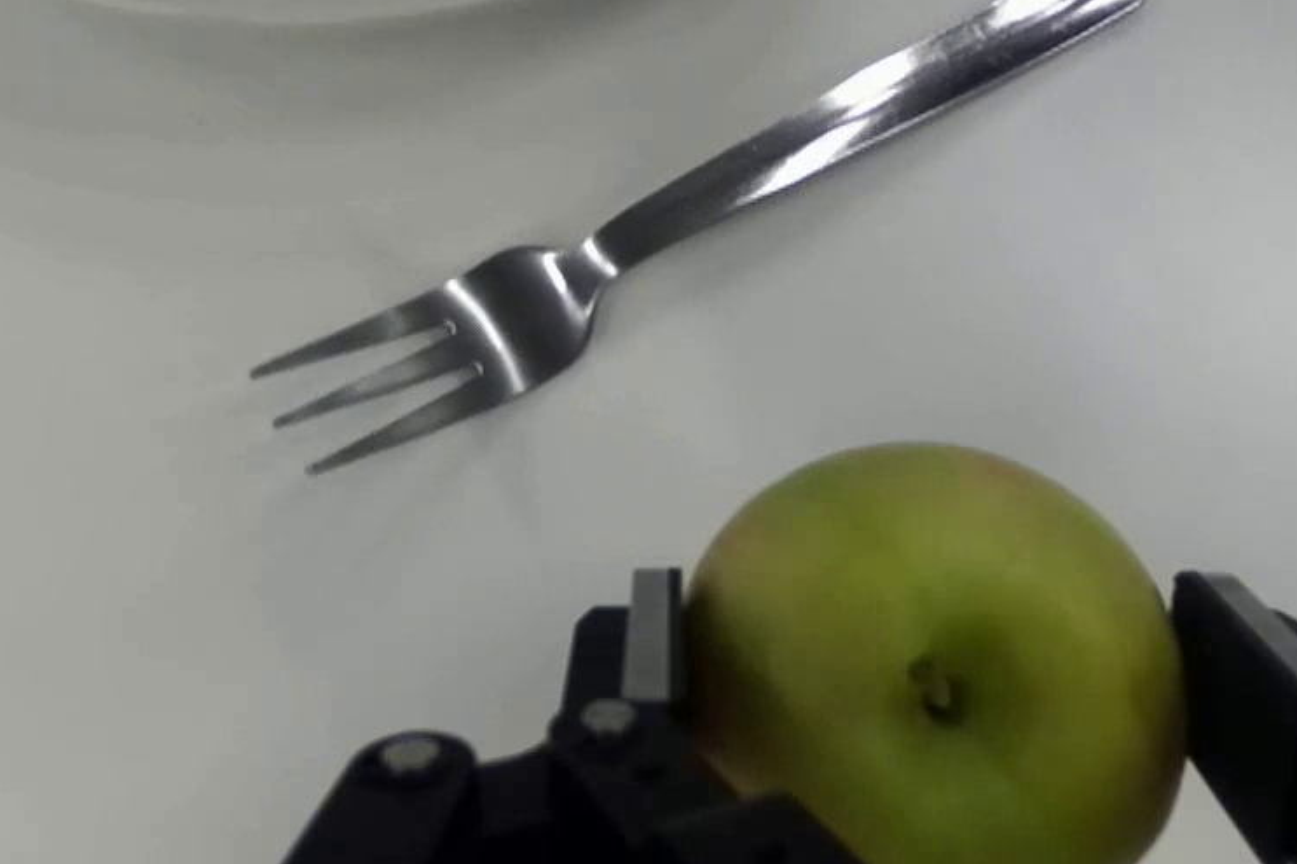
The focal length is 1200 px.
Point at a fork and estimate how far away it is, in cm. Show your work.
Location: (528, 318)
Opposite edges: (319, 416), (1143, 3)
Apparent size = √((1143 − 319)² + (416 − 3)²) = 922 px
Physical size ≈ 17.8 cm
Distance = focal length × physical size ÷ apparent size = 1200 × 17.8 ÷ 922 = 23.2 cm
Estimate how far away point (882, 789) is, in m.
0.142
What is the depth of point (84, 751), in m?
0.203
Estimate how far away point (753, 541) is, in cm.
15.8
